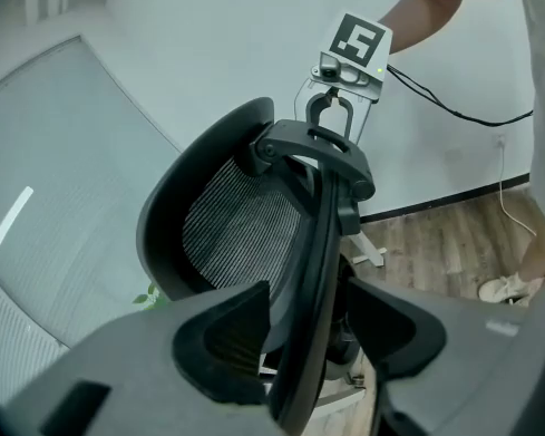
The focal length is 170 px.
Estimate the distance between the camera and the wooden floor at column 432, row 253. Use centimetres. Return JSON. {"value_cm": 72.1}
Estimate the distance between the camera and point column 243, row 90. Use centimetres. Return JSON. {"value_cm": 72.4}
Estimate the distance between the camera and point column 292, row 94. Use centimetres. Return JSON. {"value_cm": 65.4}
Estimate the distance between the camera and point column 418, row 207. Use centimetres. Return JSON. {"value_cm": 89.2}
